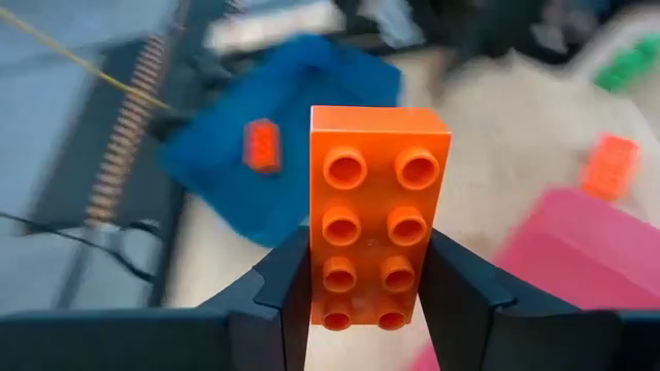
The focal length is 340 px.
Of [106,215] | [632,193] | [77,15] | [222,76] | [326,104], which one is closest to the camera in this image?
[632,193]

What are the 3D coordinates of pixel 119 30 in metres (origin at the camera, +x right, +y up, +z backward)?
(-1.596, 1.183, -2.466)

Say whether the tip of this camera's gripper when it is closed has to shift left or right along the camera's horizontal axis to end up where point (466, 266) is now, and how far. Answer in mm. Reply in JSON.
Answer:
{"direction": "right", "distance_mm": 20}

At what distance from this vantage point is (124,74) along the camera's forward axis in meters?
2.152

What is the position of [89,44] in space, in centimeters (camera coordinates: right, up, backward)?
(-181.1, 107.1, -245.5)

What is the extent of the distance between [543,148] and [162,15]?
9.251ft

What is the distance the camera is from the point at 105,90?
211.4 cm

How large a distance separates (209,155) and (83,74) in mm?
2518

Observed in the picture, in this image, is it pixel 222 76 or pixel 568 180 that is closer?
pixel 568 180

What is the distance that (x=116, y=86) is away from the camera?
6.914 feet

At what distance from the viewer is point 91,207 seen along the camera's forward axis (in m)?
1.632

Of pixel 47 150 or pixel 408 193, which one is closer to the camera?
pixel 408 193

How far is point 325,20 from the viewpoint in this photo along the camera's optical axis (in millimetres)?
548

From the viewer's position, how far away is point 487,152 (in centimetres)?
37.0

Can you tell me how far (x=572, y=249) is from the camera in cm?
30.0

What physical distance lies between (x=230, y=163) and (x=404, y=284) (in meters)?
0.385

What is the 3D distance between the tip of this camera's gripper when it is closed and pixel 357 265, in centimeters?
1.6

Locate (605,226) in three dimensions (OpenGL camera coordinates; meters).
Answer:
(0.220, -0.030, -0.266)

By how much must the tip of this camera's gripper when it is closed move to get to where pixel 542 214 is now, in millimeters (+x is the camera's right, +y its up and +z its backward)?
(163, -2, -164)

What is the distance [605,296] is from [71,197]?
6.962 feet

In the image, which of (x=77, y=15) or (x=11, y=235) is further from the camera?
(x=77, y=15)

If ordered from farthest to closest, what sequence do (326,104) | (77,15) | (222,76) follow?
(77,15), (222,76), (326,104)

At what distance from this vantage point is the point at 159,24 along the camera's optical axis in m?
2.375

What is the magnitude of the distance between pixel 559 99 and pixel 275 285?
43.6 cm

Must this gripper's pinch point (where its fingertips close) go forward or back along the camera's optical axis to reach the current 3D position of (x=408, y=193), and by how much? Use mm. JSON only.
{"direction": "back", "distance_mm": 27}

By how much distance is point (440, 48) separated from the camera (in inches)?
18.23

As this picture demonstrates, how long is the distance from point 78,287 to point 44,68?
1.931 meters
